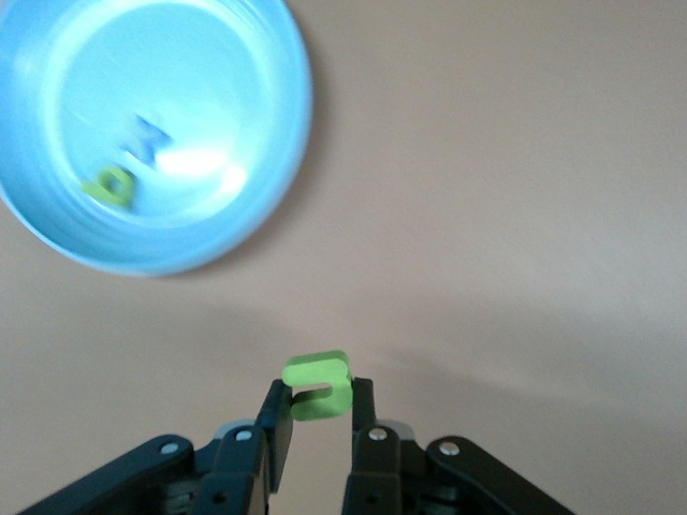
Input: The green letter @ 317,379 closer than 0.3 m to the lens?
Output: yes
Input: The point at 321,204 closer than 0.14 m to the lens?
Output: no
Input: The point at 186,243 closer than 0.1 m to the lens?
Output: no
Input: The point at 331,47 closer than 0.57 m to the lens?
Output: yes
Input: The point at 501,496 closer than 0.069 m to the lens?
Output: no
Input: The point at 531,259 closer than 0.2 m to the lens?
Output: no
